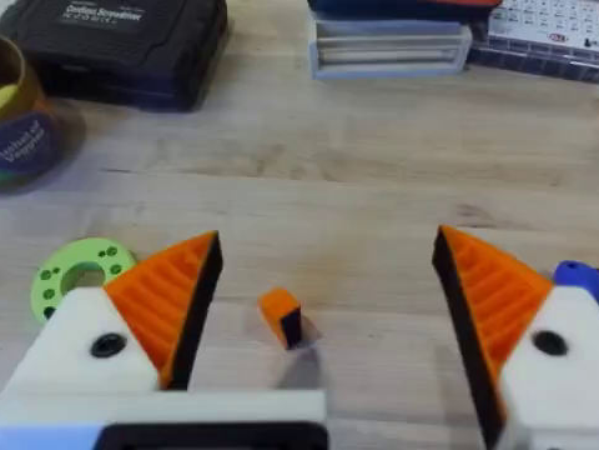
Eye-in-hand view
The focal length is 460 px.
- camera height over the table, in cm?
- It's 39.6 cm up.
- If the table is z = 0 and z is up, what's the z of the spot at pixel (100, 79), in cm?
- Its height is 3.8 cm.
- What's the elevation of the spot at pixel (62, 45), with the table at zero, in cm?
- It's 6.1 cm up.
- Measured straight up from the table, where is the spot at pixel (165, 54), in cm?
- It's 6.0 cm up.
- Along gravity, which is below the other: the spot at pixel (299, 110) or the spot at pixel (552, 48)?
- It's the spot at pixel (299, 110).
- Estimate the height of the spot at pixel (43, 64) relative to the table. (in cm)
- It's 4.9 cm up.
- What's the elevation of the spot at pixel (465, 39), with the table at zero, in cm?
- It's 4.7 cm up.
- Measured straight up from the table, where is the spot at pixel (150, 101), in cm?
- Its height is 1.6 cm.
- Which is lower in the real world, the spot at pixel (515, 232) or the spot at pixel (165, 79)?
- The spot at pixel (515, 232) is lower.
